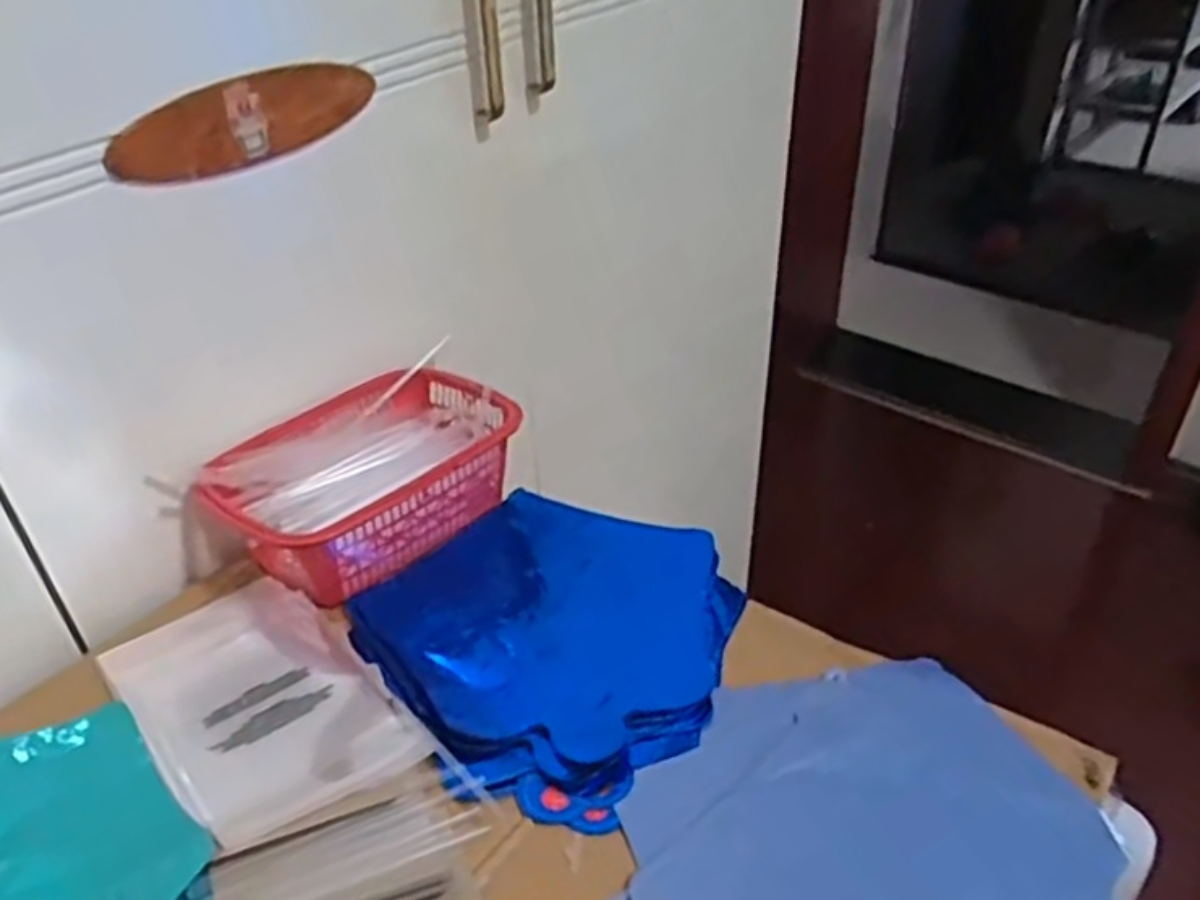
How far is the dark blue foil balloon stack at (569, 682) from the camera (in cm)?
63.4
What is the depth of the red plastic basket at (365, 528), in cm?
71.7
